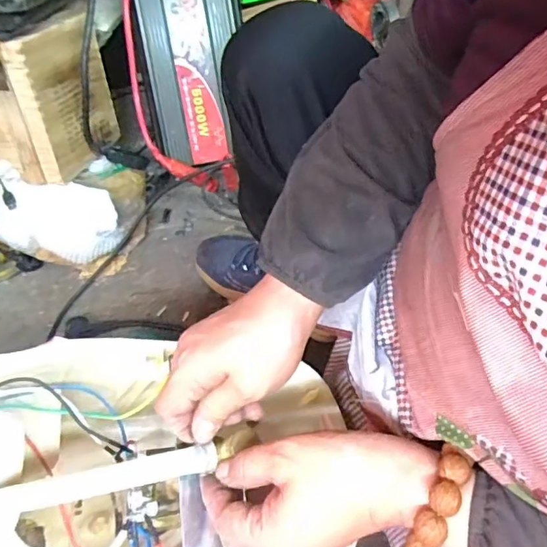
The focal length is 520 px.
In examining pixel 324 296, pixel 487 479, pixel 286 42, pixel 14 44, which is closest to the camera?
pixel 487 479

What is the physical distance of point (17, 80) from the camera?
2.416ft

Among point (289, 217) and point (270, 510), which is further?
point (289, 217)

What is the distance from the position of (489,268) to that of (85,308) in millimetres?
784

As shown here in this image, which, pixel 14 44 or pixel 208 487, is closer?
pixel 208 487

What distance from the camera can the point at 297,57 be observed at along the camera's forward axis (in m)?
0.443

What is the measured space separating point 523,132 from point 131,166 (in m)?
0.833

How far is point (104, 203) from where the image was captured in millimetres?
856

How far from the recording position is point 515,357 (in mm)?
226

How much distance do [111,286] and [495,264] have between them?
78.8 centimetres

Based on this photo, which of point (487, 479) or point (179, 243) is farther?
point (179, 243)

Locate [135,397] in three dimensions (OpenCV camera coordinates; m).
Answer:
(-0.131, 0.118, 0.533)

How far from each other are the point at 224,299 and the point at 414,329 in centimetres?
58.7

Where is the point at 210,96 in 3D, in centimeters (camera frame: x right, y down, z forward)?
(-10.5, -29.9, 86.8)

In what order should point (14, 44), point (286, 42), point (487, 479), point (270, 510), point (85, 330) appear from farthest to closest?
point (85, 330) > point (14, 44) > point (286, 42) > point (270, 510) > point (487, 479)

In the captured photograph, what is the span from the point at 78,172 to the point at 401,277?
27.01 inches

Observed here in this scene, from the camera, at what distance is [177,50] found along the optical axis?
33.03 inches

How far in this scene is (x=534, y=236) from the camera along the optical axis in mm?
191

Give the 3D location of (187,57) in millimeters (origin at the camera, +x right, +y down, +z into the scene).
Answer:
(-141, -357, 844)

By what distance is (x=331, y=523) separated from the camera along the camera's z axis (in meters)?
0.324

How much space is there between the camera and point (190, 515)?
394 millimetres

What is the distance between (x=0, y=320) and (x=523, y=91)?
0.897 metres

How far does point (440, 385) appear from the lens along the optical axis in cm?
30.5
